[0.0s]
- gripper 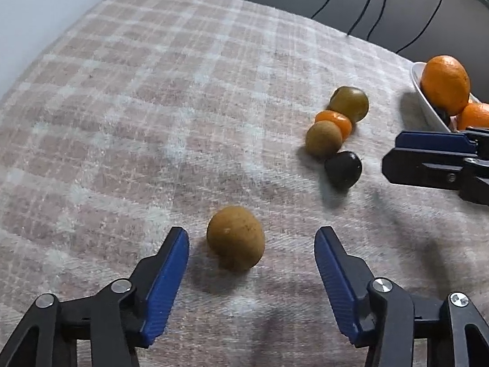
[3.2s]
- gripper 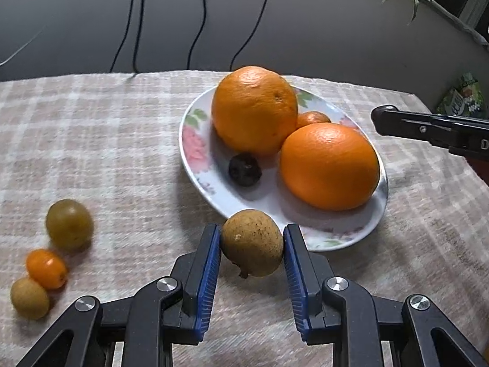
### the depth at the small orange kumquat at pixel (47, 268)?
approximately 11.7 centimeters

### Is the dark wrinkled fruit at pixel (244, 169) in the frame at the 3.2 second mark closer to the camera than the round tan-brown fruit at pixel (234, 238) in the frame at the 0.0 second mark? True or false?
false

